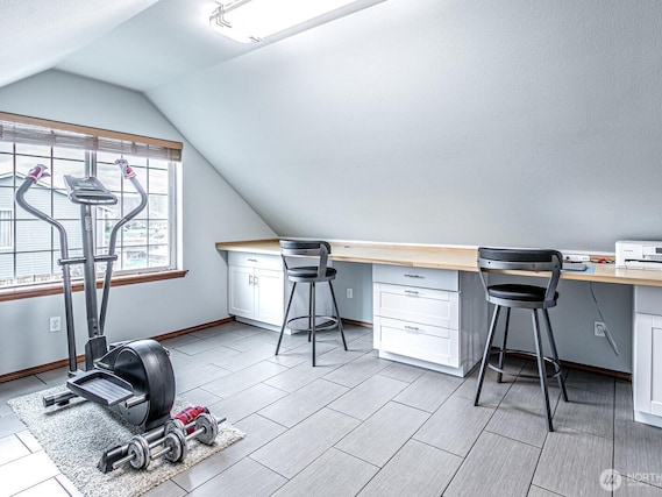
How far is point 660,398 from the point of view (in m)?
2.22

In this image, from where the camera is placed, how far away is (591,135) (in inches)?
92.1

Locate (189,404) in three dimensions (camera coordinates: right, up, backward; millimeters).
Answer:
(-902, -991, -2609)

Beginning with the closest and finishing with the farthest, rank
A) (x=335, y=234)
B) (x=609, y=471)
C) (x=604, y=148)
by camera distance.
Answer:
1. (x=609, y=471)
2. (x=604, y=148)
3. (x=335, y=234)

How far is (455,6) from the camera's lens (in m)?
2.04

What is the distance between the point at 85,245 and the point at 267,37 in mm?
1780

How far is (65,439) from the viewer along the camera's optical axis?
2210 millimetres

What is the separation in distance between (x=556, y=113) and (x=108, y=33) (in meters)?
2.76

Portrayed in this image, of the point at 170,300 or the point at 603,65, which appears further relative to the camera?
the point at 170,300

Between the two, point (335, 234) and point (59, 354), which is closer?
point (59, 354)

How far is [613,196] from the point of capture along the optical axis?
2.61 m

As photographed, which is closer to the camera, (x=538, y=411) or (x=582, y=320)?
(x=538, y=411)

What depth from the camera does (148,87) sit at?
364cm

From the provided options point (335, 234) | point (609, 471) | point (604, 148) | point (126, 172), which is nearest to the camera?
point (609, 471)

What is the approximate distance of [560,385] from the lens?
8.91 feet

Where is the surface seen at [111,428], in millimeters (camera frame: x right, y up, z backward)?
(-1248, -1024, -2333)

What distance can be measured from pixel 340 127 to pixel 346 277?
1.83m

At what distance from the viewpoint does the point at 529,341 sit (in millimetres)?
3411

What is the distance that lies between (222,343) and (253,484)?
2093mm

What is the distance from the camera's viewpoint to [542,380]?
2.32 meters

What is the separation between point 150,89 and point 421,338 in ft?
10.4

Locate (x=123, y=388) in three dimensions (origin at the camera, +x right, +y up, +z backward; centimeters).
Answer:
(-117, -79, -232)

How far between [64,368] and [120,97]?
91.8 inches
